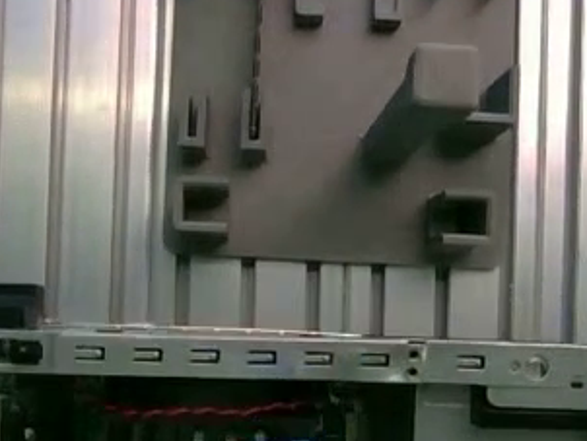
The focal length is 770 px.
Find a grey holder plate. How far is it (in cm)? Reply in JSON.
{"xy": [345, 74], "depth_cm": 46.3}
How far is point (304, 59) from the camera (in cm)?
46.2
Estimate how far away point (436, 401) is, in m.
0.314
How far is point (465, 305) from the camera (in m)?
0.472
